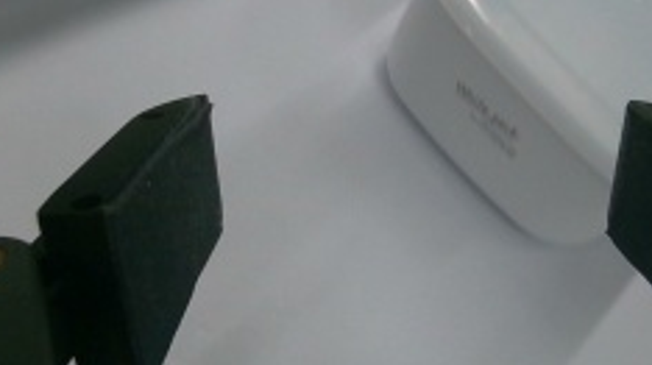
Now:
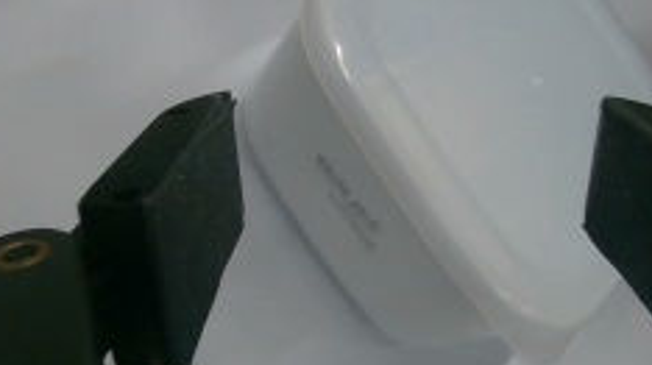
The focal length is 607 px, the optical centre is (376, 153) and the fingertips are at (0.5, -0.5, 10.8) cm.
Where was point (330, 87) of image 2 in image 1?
[465, 24]
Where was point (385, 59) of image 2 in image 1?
out of view
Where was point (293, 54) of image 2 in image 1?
[428, 3]
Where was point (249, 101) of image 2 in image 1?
[389, 53]
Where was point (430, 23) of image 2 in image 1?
out of view
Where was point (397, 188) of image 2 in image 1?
[531, 93]
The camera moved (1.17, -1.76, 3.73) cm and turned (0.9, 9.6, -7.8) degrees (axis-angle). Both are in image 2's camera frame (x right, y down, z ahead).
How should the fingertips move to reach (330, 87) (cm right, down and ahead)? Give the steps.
In image 1: (465, 24)
Lens distortion: small
Without the rotation = (465, 24) rotated by (-0.9, -9.6, 7.8) degrees = (379, 42)
Parallax in x = 379 - 330 = 49 px
Pixels from centre = 379 - 376 = 3 px
Depth = (focal length * move right - pixels from centre * move ahead) / parallax = (607 * 1.17 - 3 * 3.73) / 49 = (710.19 - 11.19) / 49 = 699 / 49 = 14.3 cm
Right of the camera = (x - centre x) * depth / focal length = (330 - 376) * 14.3 / 607 = -1.1 cm
Down from the camera = (y - centre y) * depth / focal length = (87 - 153) * 14.3 / 607 = -1.6 cm
Offset = (right, down, depth) - fingertips = (-1.1, -1.6, 14.3) - (0.5, -0.5, 10.8) = (-1.6, -1.1, 3.5) cm
Would the fingertips close on that exact spot? no
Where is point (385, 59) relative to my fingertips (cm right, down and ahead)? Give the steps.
In image 1: out of view, so can't triangulate
Depth ~ 14.6 cm
Right of the camera = (x - centre x) * depth / focal length = (385 - 376) * 14.6 / 607 = 0.2 cm
Down from the camera = (y - centre y) * depth / focal length = (59 - 153) * 14.6 / 607 = -2.3 cm
Offset = (right, down, depth) - fingertips = (0.2, -2.3, 14.6) - (0.5, -0.5, 10.8) = (-0.3, -1.8, 3.8) cm
Would the fingertips close on that exact spot? no
